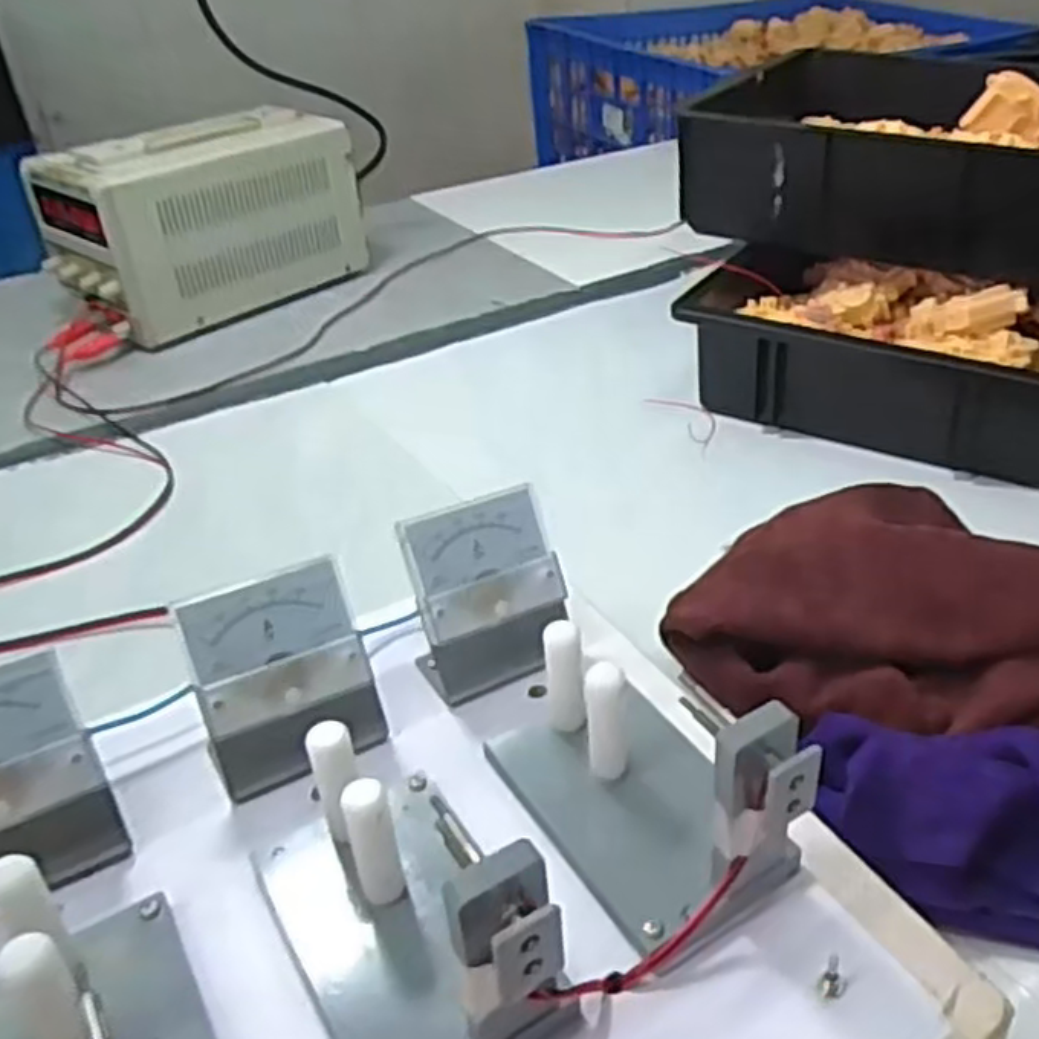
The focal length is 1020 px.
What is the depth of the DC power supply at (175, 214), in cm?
90.8
